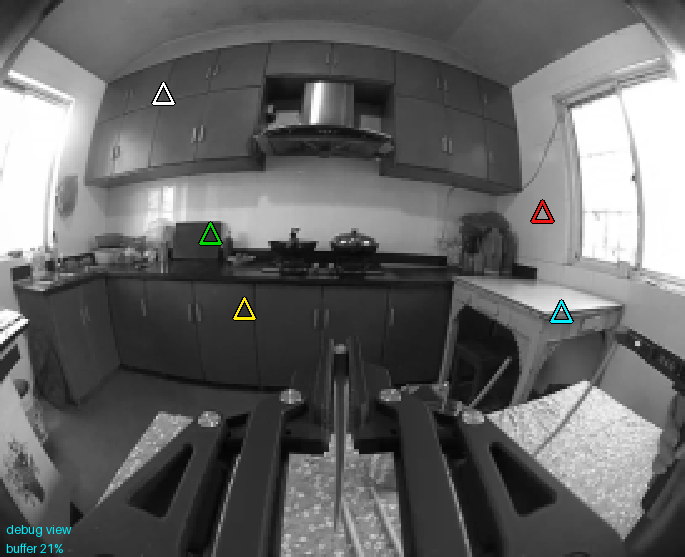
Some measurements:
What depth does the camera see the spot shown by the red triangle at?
~149 cm.

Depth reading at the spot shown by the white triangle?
~127 cm.

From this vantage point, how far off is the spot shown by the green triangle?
~180 cm.

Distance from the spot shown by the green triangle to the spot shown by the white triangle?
~123 cm.

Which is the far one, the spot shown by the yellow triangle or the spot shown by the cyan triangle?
The spot shown by the yellow triangle.

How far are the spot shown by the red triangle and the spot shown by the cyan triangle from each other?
~119 cm.

